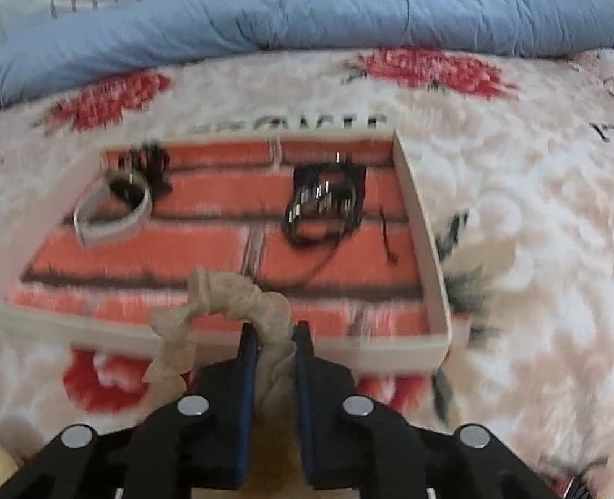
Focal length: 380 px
depth at the rolled blue duvet near column 303, row 13 (m)	0.632
pixel column 121, row 116 distance from lens (m)	0.521
nearer of pixel column 338, row 269 and the cream scrunchie near column 223, row 304	cream scrunchie near column 223, row 304
pixel column 275, row 156 depth from viewpoint (m)	0.377
depth reading for pixel column 78, row 108 (m)	0.571
front-most of pixel column 326, row 210, pixel column 405, row 130	pixel column 326, row 210
3D dist the rolled blue duvet near column 303, row 13 to the cream scrunchie near column 223, row 304 (m)	0.696
